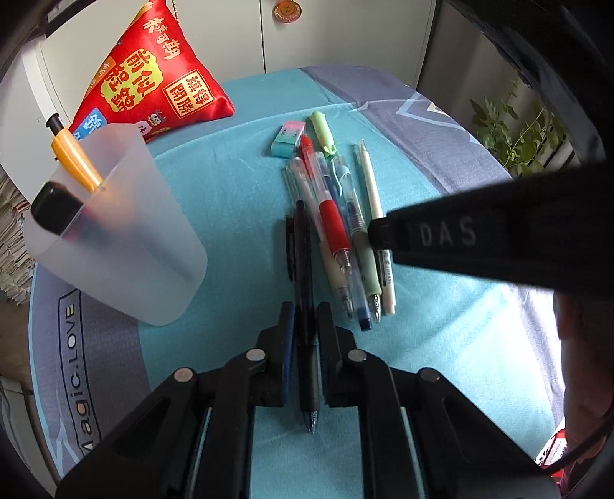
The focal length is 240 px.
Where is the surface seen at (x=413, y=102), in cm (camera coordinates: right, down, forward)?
(14.6, -20.6, 25.7)

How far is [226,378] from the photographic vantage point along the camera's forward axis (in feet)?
0.21

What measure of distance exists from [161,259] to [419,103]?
34.9 centimetres

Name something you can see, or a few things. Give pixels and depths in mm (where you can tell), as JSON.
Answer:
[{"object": "frosted cup", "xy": [127, 238], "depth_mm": 68}, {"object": "red fabric pouch", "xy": [149, 72]}, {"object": "pale green highlighter", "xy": [324, 130], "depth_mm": 195}, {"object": "orange pen", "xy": [75, 157]}, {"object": "black marker", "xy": [56, 207]}, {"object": "black pen", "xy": [303, 249], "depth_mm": 139}]

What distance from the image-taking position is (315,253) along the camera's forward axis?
145mm

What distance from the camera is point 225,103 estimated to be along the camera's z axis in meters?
0.21

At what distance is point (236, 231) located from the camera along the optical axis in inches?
5.99

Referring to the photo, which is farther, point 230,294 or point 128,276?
point 230,294

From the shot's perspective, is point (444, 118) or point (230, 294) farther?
point (444, 118)

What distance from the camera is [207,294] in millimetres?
130

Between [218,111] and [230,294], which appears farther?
[218,111]

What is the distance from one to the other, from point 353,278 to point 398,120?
0.21 m

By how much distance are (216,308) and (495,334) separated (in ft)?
0.60

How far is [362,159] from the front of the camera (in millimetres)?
182

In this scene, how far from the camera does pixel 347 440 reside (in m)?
0.09

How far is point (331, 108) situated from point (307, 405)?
27.1 centimetres

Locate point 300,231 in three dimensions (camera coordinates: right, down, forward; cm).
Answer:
(-0.5, -1.2, 14.4)

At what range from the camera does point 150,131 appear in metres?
0.19
